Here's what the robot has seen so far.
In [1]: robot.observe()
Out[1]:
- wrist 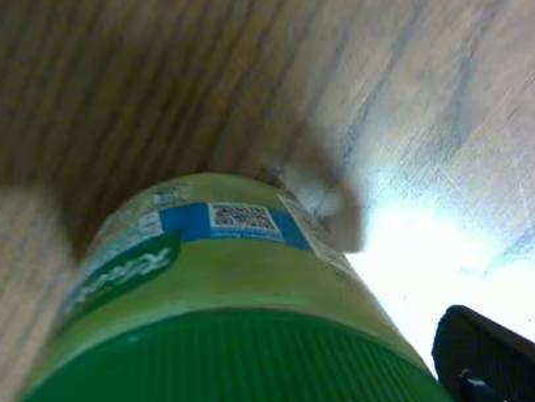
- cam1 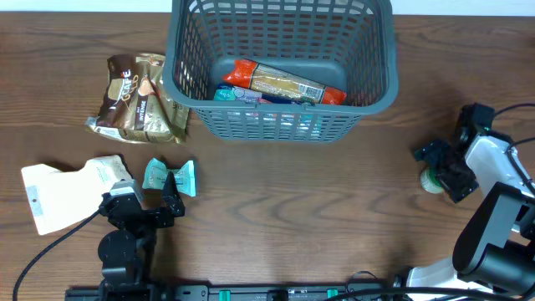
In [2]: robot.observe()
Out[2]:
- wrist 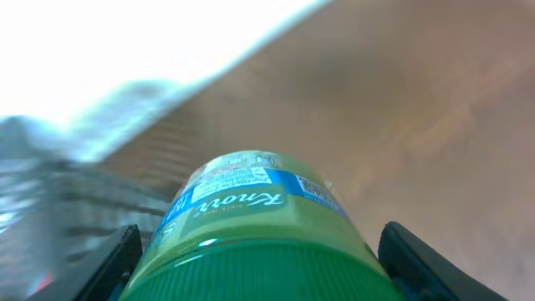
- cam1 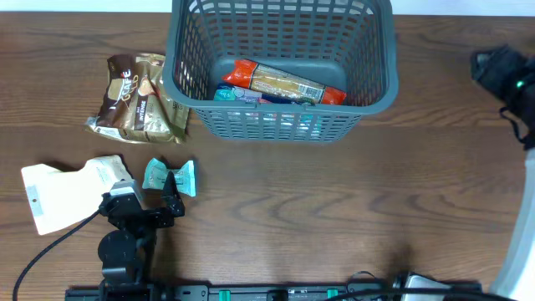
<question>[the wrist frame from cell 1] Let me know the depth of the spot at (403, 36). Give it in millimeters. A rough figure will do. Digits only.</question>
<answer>103</answer>
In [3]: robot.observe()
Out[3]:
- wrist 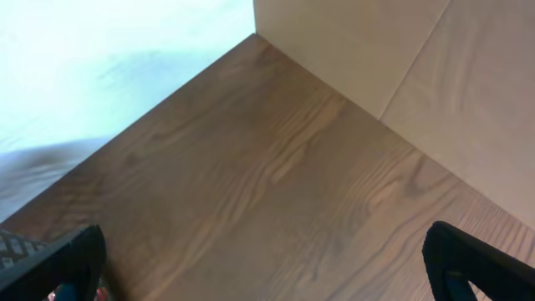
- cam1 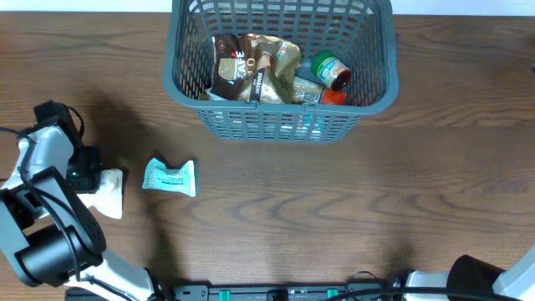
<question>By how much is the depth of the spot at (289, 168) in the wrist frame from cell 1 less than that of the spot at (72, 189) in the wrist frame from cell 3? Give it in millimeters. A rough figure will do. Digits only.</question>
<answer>488</answer>
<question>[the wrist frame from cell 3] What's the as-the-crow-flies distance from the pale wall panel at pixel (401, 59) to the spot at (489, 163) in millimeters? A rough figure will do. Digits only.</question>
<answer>243</answer>
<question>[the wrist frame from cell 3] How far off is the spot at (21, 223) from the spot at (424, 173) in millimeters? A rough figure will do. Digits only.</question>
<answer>855</answer>
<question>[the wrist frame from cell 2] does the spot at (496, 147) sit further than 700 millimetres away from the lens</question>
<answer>No</answer>
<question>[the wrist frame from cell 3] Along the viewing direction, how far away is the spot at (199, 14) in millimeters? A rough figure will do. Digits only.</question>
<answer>587</answer>
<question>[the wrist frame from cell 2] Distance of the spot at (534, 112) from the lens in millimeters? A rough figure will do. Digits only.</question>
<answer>363</answer>
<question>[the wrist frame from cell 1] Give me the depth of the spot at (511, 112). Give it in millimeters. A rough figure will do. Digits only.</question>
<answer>115</answer>
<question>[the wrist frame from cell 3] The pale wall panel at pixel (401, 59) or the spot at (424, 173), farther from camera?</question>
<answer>spot at (424, 173)</answer>
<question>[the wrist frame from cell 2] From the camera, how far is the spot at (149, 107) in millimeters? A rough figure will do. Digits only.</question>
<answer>554</answer>
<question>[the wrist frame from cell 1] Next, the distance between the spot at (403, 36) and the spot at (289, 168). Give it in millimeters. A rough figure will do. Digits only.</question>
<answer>40</answer>
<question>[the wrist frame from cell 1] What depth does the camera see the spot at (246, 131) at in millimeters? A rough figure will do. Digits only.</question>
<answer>104</answer>
